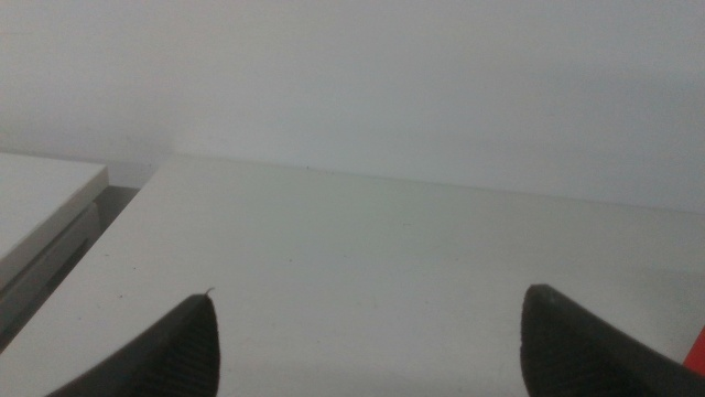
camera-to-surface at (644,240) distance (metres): 0.574
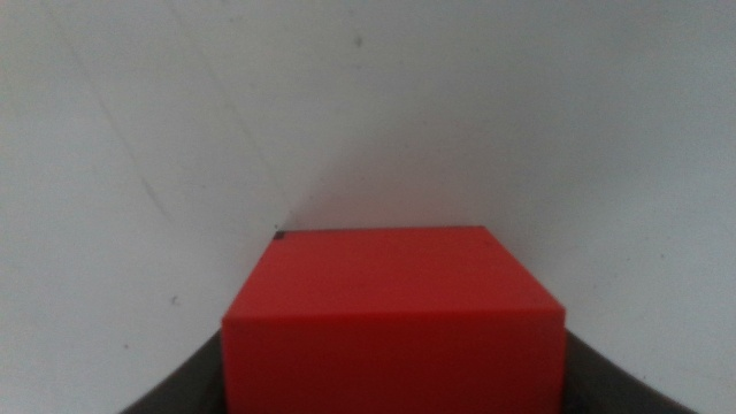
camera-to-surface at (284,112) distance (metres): 0.119
